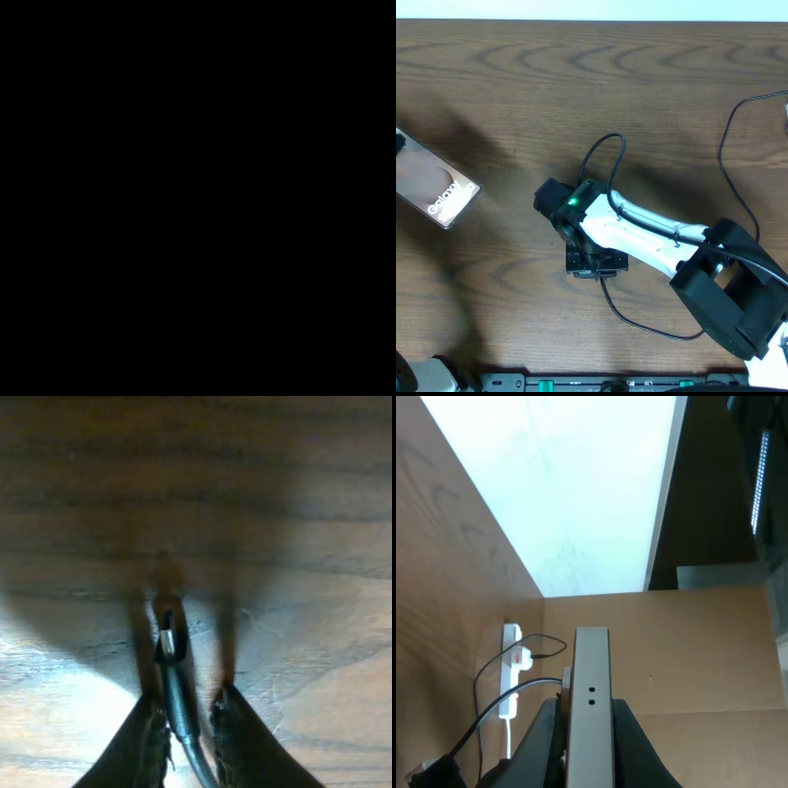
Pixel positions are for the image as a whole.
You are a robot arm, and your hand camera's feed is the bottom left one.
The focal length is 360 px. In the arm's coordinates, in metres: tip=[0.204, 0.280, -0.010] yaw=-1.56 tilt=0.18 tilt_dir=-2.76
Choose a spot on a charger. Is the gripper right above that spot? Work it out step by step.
Charger: at (174, 681)
Spot straight below the gripper: (176, 716)
Error right in the image ≈ -0.001 m
Error up in the image ≈ 0.013 m
Image right, in the arm's axes = (cos(yaw), sin(yaw)) = (cos(-1.56), sin(-1.56)) = (0.011, -1.000)
Image up, in the arm's axes = (-sin(yaw), cos(yaw)) = (1.000, 0.011)
Move = error right · image right + error up · image up = -0.001 · (0.011, -1.000) + 0.013 · (1.000, 0.011) = (0.013, 0.001) m
Goal = tip + move = (0.204, 0.280) + (0.013, 0.001) = (0.217, 0.281) m
Length of the move = √(0.013² + 0.001²) = 0.013 m
Lined up (within 0.02 m)? 0.013 < 0.02, so yes
